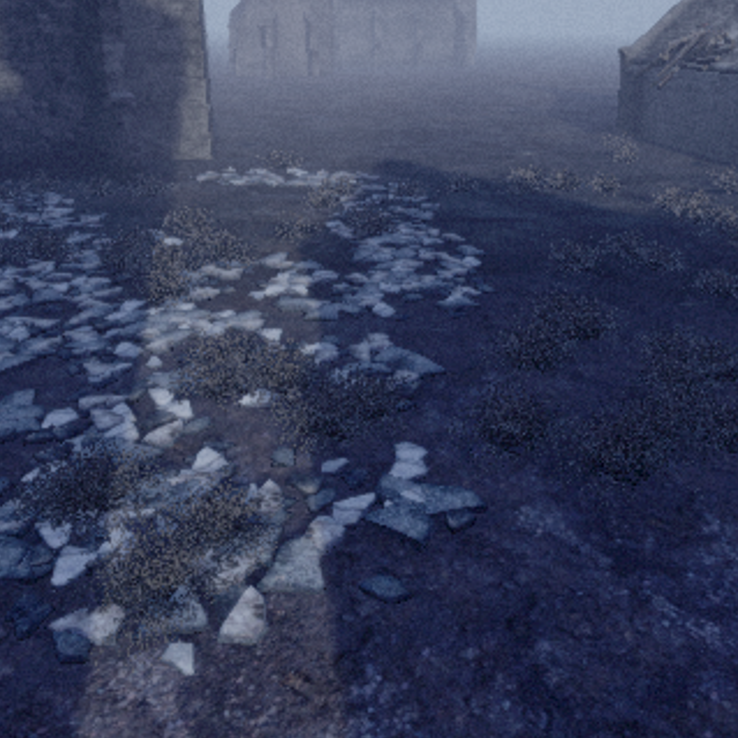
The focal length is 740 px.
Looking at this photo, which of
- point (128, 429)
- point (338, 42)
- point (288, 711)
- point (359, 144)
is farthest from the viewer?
point (338, 42)

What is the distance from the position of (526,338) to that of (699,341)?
7.15ft

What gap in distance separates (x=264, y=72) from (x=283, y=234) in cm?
5153

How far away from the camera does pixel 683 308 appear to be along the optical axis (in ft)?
36.2

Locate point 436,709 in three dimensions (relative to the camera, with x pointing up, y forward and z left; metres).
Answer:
(-2.11, 4.96, -0.45)

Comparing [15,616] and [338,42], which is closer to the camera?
[15,616]

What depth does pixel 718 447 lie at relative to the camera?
23.7ft

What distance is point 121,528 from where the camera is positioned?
6.50m

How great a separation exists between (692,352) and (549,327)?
5.78 feet

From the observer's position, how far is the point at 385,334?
1040cm

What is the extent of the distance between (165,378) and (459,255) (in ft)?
21.1

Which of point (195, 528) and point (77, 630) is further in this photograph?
point (195, 528)

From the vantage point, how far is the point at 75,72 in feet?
65.1

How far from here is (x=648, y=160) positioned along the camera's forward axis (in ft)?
74.6

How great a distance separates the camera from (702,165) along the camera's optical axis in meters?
21.9

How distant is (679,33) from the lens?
25388 mm

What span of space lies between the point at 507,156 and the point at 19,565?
20.9 metres

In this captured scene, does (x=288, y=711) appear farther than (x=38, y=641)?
No

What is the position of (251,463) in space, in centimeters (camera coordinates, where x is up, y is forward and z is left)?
(-88, 756, 114)

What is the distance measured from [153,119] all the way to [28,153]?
400 cm

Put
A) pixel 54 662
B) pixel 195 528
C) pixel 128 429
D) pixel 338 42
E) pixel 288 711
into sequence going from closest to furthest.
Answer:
pixel 288 711, pixel 54 662, pixel 195 528, pixel 128 429, pixel 338 42

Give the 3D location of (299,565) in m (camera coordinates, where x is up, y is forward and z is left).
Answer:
(-1.50, 6.08, 0.52)

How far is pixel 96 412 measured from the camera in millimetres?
8404
